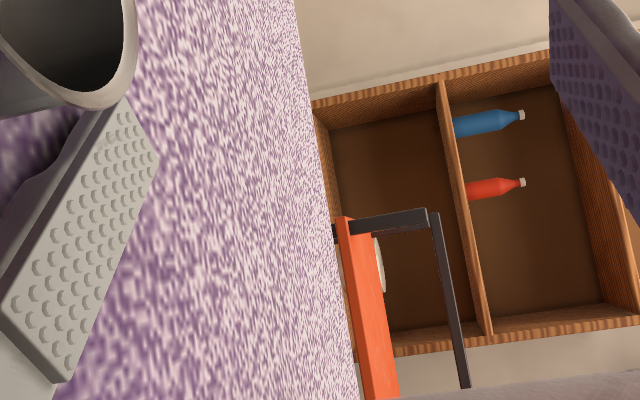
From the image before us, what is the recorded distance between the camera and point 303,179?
41.3cm

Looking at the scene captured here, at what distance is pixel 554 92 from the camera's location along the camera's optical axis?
6.774 ft

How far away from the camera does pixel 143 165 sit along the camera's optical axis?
0.149 m

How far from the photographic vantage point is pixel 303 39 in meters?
2.455

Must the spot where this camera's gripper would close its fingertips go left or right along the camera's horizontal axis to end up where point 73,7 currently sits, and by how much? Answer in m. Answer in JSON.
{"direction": "left", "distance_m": 0.049}

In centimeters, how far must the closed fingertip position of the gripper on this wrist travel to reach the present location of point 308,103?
35.3

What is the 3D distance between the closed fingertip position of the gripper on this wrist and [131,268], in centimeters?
7.5

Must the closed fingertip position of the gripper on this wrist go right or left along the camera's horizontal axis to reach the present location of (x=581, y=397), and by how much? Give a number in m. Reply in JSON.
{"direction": "right", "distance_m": 0.017}

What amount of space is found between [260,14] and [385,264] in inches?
71.60

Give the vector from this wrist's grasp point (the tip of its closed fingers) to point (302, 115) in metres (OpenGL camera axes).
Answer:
(-0.017, 0.039, -0.311)

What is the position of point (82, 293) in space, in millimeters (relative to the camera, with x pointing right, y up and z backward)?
(-47, -19, -114)

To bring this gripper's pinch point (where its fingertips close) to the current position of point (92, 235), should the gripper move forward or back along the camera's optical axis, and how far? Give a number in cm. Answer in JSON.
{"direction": "back", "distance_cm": 2.4}

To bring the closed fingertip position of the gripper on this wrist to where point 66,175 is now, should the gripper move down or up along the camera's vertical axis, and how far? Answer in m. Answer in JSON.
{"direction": "down", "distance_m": 0.023}

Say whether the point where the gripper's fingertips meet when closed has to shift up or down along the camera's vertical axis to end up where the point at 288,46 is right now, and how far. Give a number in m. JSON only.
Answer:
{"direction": "up", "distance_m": 0.092}

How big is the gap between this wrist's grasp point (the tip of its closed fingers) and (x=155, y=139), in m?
0.074

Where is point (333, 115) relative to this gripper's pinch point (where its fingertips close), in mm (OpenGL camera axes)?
(44, 266, -1859)

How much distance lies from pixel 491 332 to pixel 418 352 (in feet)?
0.740

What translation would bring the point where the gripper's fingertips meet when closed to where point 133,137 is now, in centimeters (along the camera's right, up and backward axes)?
(-5.1, -1.2, -0.3)

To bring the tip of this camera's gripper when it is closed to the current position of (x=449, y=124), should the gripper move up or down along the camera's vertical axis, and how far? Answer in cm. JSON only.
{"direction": "up", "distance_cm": 20.6}

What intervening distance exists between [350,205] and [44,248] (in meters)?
2.079
